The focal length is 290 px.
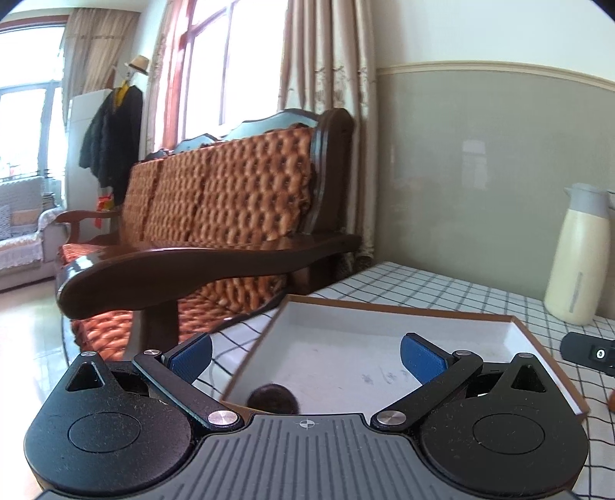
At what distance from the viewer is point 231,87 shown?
1243mm

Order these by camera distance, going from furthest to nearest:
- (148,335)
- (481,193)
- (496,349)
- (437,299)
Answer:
(481,193)
(437,299)
(148,335)
(496,349)

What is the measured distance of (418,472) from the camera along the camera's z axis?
42 mm

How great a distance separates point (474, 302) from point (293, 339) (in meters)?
0.37

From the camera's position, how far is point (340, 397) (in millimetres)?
261

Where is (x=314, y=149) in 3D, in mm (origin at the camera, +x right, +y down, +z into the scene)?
(19, -287, 666)

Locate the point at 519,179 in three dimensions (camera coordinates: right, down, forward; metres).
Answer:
(0.493, -0.200, 0.512)

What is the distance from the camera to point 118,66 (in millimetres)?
2241

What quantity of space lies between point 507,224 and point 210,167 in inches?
37.77

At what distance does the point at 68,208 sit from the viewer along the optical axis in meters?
2.08

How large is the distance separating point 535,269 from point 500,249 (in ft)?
0.34

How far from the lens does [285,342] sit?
1.128ft

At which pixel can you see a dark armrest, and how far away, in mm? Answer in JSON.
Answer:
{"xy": [200, 262], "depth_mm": 389}

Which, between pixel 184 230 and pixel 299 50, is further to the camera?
pixel 184 230

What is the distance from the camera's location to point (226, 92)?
1.27 m

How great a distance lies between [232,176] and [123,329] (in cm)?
56.1

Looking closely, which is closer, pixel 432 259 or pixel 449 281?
pixel 449 281

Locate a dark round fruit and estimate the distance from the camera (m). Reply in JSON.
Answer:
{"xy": [274, 400], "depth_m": 0.213}

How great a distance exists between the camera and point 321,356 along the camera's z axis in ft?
1.08
